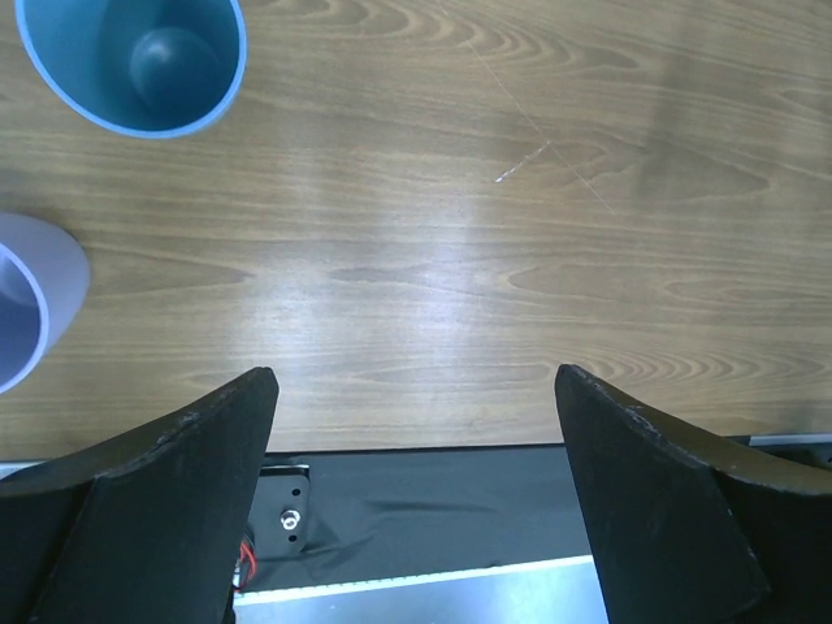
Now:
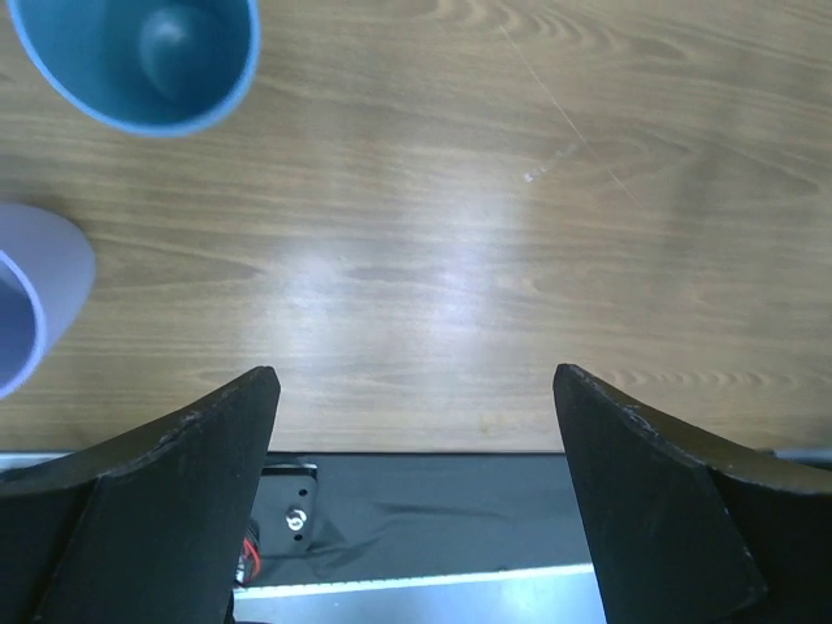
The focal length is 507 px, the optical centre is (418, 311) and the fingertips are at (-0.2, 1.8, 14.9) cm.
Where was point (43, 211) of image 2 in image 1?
[39, 221]
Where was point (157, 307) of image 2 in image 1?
[150, 312]
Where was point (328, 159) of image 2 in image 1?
[310, 166]
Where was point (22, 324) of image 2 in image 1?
[24, 326]
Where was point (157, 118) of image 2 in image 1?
[151, 125]
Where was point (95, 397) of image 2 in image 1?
[88, 403]
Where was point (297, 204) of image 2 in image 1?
[282, 210]
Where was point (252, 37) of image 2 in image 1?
[240, 46]
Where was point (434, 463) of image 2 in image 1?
[424, 459]
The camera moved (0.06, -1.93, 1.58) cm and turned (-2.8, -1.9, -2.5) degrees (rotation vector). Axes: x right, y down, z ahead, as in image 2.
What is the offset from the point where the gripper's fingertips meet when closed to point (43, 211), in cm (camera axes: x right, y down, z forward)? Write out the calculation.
Match in image 1: (39, 221)
Lens distortion: small
Corrected for the turn = (39, 221) rotated by (2.8, 1.9, 2.5) degrees = (65, 182)
Parallax in y = 182 - 211 = -29 px
Pixels from centre = 182 - 311 = -129 px
Depth = (focal length * move down - pixels from centre * move ahead) / parallax = (507 * (-1.93) - (-129) * 1.58) / (-29) = (-978.51 - (-203.82)) / (-29) = -774.69 / (-29) = 26.7 cm
Right of the camera: about -20.0 cm
Down from the camera: about -5.3 cm
Offset = (right, down, depth) - fingertips = (-20.0, -5.3, 26.7) - (-0.2, 1.8, 14.9) = (-19.8, -7.1, 11.8) cm
Between the fingers? no
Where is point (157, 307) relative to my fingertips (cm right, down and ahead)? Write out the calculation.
Match in image 1: (150, 312)
Lens distortion: small
Corrected for the turn = (150, 312) rotated by (2.8, 1.9, 2.5) degrees = (171, 276)
Parallax in y = 276 - 307 = -31 px
Pixels from centre = 276 - 311 = -35 px
Depth = (focal length * move down - pixels from centre * move ahead) / parallax = (507 * (-1.93) - (-35) * 1.58) / (-31) = (-978.51 - (-55.3)) / (-31) = -923.21 / (-31) = 29.8 cm
Right of the camera = (x - centre x) * depth / focal length = (157 - 418) * 29.8 / 507 = -15.3 cm
Down from the camera = (y - centre y) * depth / focal length = (307 - 311) * 29.8 / 507 = -0.2 cm
Offset = (right, down, depth) - fingertips = (-15.3, -0.2, 29.8) - (-0.2, 1.8, 14.9) = (-15.1, -2.0, 14.9) cm
Between the fingers? no
